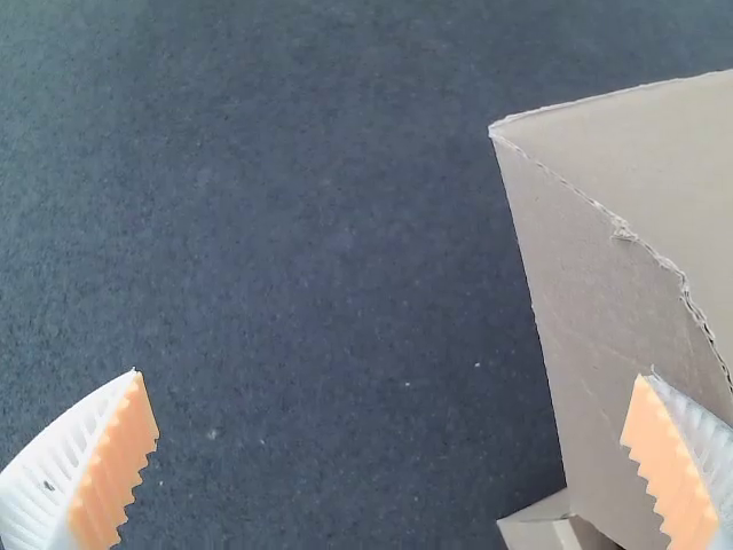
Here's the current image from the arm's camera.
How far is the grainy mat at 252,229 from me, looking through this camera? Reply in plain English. 31.5 centimeters from the camera.
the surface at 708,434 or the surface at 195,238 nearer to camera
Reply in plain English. The closer one is the surface at 708,434.
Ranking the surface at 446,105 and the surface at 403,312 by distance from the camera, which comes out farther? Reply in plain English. The surface at 446,105 is the farther one.
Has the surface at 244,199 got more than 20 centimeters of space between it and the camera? Yes.
